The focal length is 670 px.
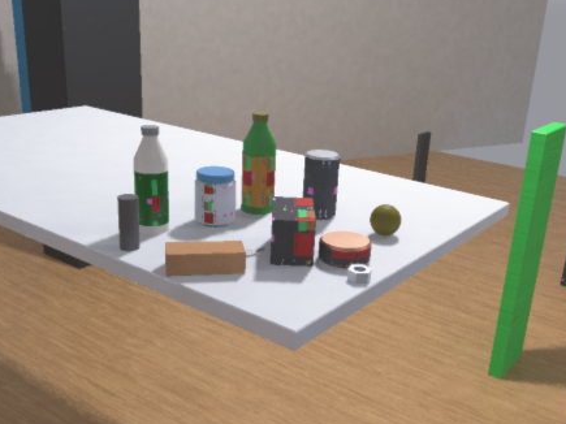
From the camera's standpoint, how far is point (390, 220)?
46.42 inches

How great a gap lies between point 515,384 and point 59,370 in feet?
5.23

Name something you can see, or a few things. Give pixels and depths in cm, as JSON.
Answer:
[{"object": "cylinder", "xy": [128, 221], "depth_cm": 107.1}, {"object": "box", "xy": [293, 232], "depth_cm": 104.3}, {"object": "bottle", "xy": [258, 168], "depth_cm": 126.0}]

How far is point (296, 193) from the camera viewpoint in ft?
4.71

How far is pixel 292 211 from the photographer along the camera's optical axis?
1.08 meters

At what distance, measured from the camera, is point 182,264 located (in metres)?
1.00

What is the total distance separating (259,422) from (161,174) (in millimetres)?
1185

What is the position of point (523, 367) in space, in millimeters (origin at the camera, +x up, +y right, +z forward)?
(-574, 890, 2452)

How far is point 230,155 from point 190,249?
2.399ft

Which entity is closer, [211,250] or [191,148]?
[211,250]

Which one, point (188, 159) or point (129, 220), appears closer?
point (129, 220)

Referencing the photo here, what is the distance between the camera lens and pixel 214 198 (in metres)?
1.19

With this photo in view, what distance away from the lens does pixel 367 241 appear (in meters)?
1.08

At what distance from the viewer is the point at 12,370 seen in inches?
90.29

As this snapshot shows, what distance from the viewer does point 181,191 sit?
1406 mm

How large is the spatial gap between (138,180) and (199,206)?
12.3 cm

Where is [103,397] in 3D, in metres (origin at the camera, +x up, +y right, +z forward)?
(-0.600, -0.581, 2.164)
